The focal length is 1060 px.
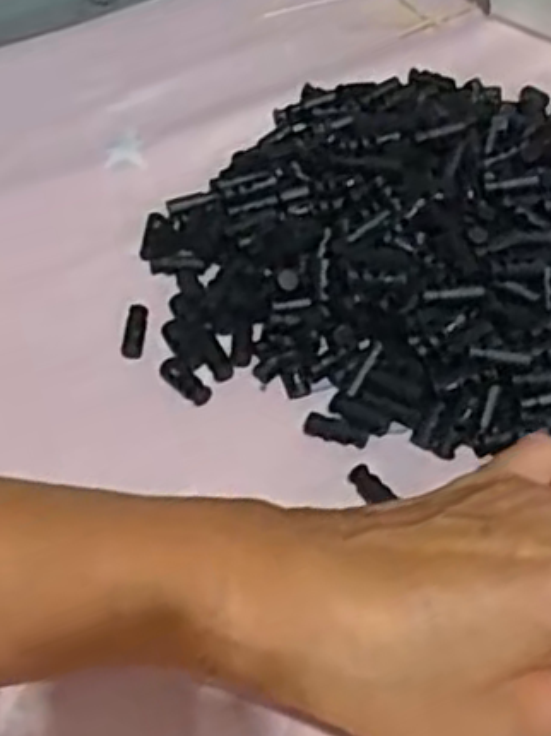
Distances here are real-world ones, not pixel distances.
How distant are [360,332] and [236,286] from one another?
0.060 meters

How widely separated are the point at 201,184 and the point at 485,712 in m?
0.296

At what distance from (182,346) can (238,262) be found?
4.5cm

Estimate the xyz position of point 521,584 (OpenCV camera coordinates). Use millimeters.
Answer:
(65, 57, 279)

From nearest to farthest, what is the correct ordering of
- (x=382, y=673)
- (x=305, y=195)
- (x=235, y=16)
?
(x=382, y=673) → (x=305, y=195) → (x=235, y=16)

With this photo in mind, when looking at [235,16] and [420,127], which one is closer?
[420,127]

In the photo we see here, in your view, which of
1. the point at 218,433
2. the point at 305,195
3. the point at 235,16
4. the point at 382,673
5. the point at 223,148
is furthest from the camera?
the point at 235,16

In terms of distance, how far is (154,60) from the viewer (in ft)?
1.915

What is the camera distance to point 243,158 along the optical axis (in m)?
0.511

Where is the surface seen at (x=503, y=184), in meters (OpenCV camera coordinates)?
(0.099, -0.079, 0.450)

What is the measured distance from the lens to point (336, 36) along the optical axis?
577mm

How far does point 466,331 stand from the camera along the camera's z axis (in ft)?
1.349

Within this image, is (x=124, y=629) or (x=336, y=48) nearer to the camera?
(x=124, y=629)

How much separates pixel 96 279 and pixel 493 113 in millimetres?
200

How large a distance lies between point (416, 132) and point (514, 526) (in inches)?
9.50

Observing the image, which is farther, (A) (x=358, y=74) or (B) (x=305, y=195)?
(A) (x=358, y=74)

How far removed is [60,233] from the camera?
49.6cm

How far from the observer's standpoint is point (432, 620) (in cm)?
28.0

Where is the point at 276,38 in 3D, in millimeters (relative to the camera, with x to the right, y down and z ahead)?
(0, -183, 581)

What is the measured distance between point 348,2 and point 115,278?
24.0 centimetres

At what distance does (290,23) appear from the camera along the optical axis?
589 mm

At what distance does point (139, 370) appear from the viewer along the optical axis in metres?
0.448

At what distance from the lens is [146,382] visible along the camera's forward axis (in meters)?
0.442
